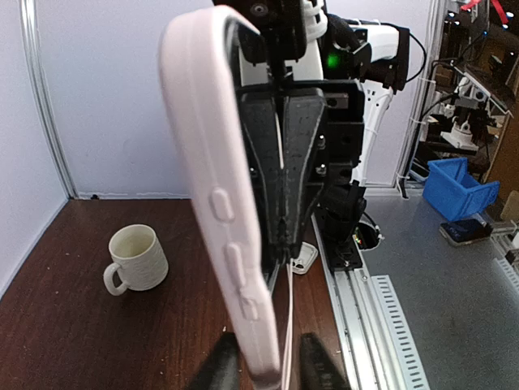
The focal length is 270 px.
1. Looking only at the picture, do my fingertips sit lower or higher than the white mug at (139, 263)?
In the picture, the fingertips appear lower than the white mug at (139, 263).
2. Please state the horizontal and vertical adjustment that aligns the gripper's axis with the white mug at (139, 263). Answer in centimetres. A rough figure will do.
Go 22 centimetres to the left and 18 centimetres down.
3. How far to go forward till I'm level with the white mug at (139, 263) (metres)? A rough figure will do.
Roughly 0.28 metres.
